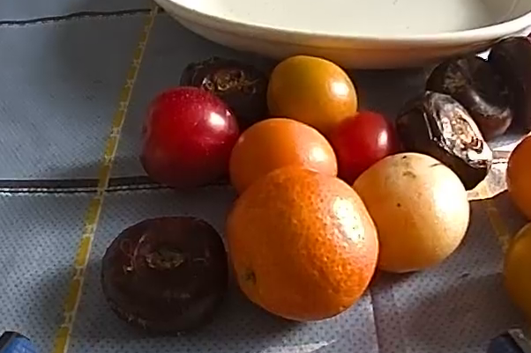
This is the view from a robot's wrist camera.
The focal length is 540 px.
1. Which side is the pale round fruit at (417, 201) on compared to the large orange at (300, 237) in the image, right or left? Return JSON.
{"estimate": "right"}
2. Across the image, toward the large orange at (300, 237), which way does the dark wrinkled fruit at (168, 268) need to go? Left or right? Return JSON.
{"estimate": "right"}
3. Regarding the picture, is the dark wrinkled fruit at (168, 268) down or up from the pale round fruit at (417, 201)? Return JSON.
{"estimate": "down"}
